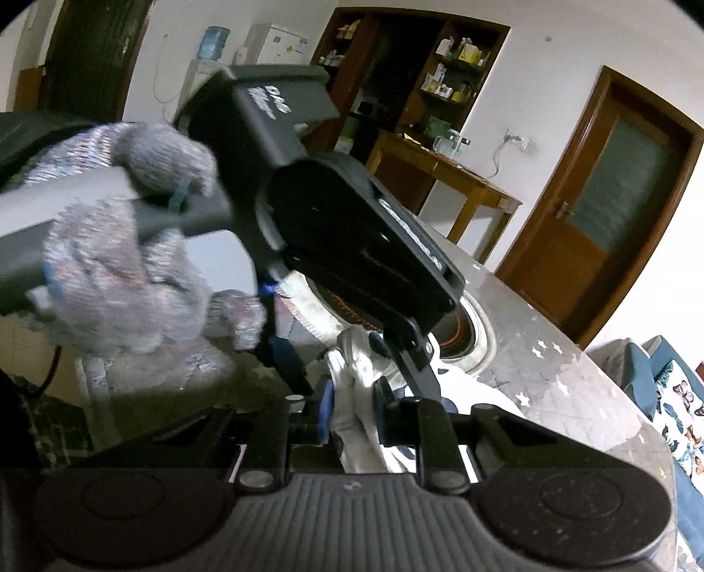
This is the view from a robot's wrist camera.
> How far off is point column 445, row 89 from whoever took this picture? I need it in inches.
Point column 445, row 89 lies at roughly 91.5in from the camera.
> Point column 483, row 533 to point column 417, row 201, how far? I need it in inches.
Measured point to point, point column 483, row 533 and point column 417, row 201 are 108.1in apart.
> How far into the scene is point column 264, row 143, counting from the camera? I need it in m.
From where the picture was taken, point column 264, row 143 is about 0.116m away.
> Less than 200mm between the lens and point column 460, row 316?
No.
